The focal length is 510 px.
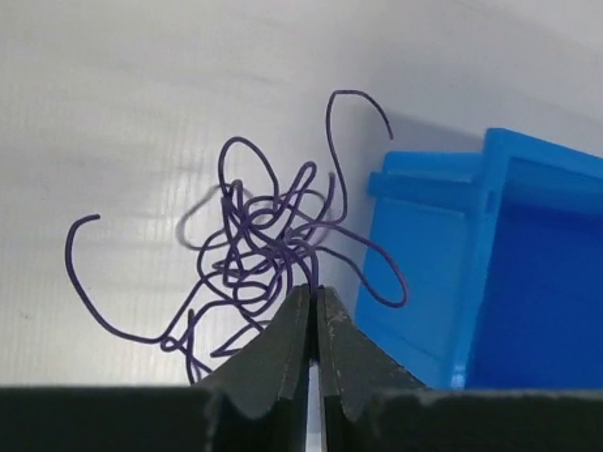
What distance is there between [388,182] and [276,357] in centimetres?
24.8

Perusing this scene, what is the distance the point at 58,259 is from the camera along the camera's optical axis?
0.896 feet

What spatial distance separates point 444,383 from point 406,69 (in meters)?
0.207

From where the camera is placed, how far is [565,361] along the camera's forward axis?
1.139 ft

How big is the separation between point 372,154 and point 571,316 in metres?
0.179

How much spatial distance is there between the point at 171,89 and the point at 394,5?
0.521ft

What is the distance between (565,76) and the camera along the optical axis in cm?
41.6

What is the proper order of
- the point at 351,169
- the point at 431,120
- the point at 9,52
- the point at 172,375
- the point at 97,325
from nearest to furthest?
the point at 9,52 → the point at 97,325 → the point at 172,375 → the point at 351,169 → the point at 431,120

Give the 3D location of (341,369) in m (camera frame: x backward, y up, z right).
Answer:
(-0.084, -0.024, 0.007)

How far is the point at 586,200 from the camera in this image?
0.342m

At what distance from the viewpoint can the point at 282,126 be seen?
1.035 feet

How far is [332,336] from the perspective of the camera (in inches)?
3.98

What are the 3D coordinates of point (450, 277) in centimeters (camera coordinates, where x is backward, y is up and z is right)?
(-26.8, -2.7, 7.9)

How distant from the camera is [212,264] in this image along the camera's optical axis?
309 mm

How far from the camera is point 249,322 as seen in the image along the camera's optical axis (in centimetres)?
31.7

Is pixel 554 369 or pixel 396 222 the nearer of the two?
pixel 396 222

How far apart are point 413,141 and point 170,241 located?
17.9 cm

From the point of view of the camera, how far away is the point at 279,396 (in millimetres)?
72

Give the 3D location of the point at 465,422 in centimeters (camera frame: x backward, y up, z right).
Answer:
(-3.1, -1.2, 1.0)

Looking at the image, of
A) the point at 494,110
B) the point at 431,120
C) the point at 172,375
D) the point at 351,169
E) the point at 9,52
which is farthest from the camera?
the point at 494,110

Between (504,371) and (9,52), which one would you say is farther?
(504,371)

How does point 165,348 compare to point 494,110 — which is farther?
point 494,110

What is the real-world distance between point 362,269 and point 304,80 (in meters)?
0.132
